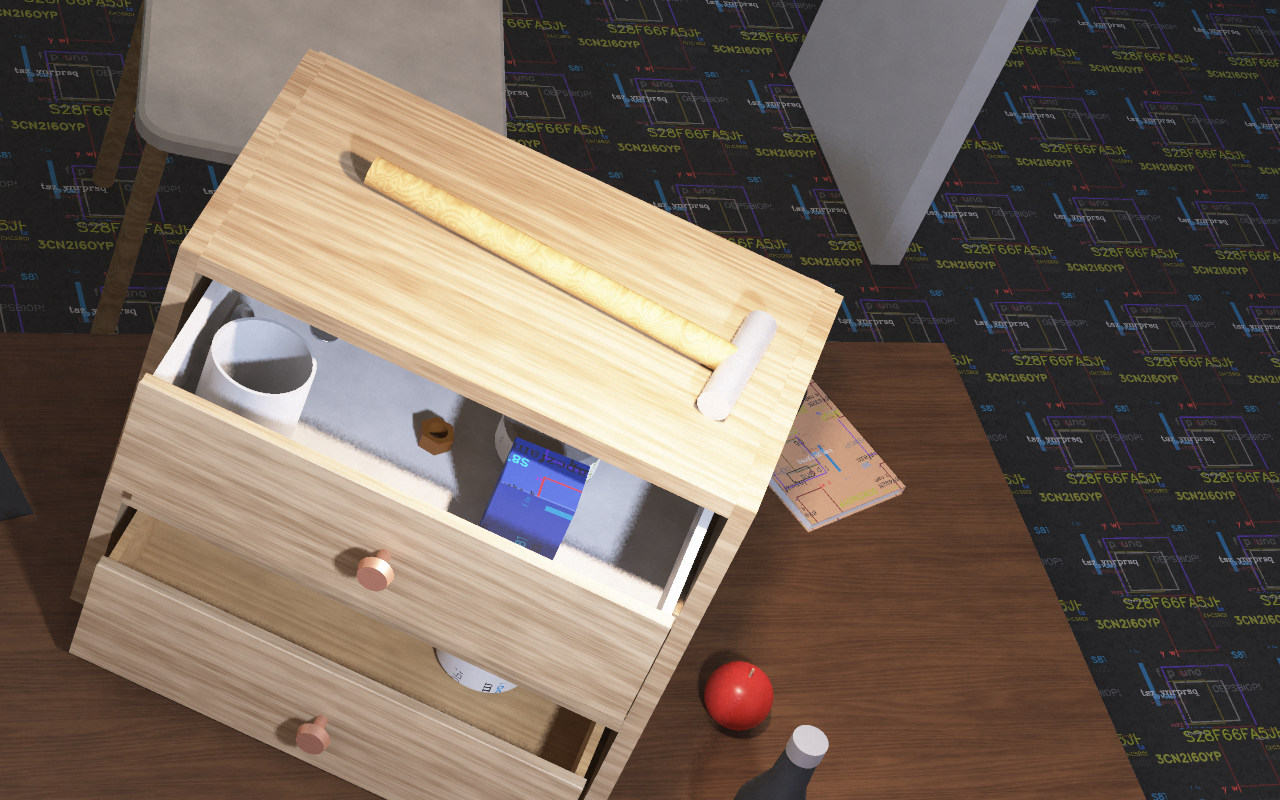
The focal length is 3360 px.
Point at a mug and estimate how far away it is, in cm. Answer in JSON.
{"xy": [259, 371], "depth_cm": 260.5}
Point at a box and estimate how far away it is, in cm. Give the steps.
Pixel: (535, 497)
Opposite edges: (516, 542), (555, 452)
Size in pixels = sqrt((555 - 516)**2 + (542 - 452)**2) = 98 px
True size ~ 7.5 cm
Distance = focal length * true size / size in pixels = 3360 * 7.5 / 98 = 257.1 cm
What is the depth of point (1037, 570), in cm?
319.6
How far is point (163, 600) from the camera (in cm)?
266.9
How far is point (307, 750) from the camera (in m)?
2.690
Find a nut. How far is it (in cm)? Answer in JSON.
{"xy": [438, 430], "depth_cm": 265.1}
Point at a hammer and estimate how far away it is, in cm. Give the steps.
Pixel: (591, 287)
Opposite edges: (377, 157), (752, 373)
Size in pixels = sqrt((752 - 377)**2 + (373 - 157)**2) = 433 px
True size ~ 33.8 cm
Distance = focal length * true size / size in pixels = 3360 * 33.8 / 433 = 262.3 cm
